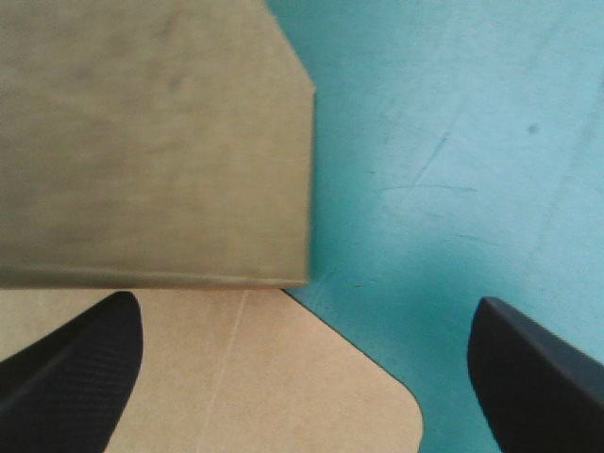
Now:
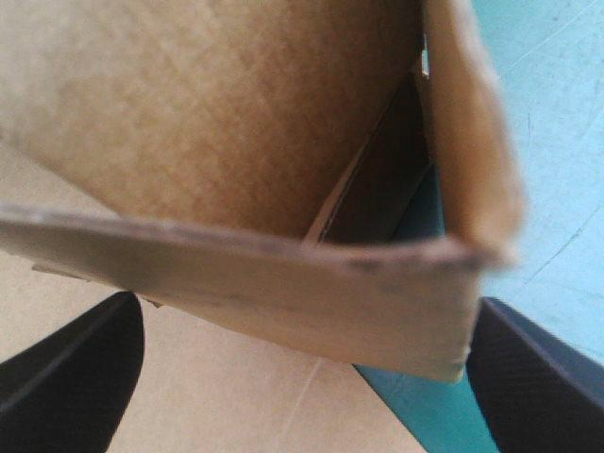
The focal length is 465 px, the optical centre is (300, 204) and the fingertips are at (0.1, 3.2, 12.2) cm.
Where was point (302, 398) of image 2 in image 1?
[239, 322]
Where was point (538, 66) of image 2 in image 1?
out of view
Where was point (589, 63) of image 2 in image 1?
out of view
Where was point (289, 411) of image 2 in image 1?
[230, 334]
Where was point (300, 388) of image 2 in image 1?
[235, 314]
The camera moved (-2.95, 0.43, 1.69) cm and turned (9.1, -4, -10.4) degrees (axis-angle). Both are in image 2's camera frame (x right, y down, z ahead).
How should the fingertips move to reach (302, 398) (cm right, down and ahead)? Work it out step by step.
In image 1: (239, 322)
Lens distortion: small
Without the rotation = (239, 322) rotated by (-9.1, 4, 10.4) degrees = (241, 392)
Shift in x = 241 - 302 = -61 px
Pixels from centre = 241 - 300 = -59 px
Depth = (focal length · move right - pixels from centre · move ahead) / shift = (465 · (-2.95) - (-59) · 1.69) / (-61) = (-1371.75 - (-99.71)) / (-61) = -1272.04 / (-61) = 20.9 cm
Right of the camera = (x - centre x) · depth / focal length = (302 - 300) · 20.9 / 465 = 0.1 cm
Down from the camera = (y - centre y) · depth / focal length = (398 - 204) · 20.9 / 465 = 8.7 cm
Offset = (right, down, depth) - fingertips = (0.1, 8.7, 20.9) - (0.1, 3.2, 12.2) = (0.0, 5.5, 8.7) cm
Is that point where the fingertips would close? no
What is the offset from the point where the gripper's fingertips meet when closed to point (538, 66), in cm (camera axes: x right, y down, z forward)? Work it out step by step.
In image 1: out of view, so can't triangulate
Estimated depth ≈ 22.5 cm
Right of the camera = (x - centre x) · depth / focal length = (538 - 300) · 22.5 / 465 = 11.5 cm
Down from the camera = (y - centre y) · depth / focal length = (66 - 204) · 22.5 / 465 = -6.7 cm
Offset = (right, down, depth) - fingertips = (11.5, -6.7, 22.5) - (0.1, 3.2, 12.2) = (11.4, -9.9, 10.3) cm
Is that point where the fingertips would close? no
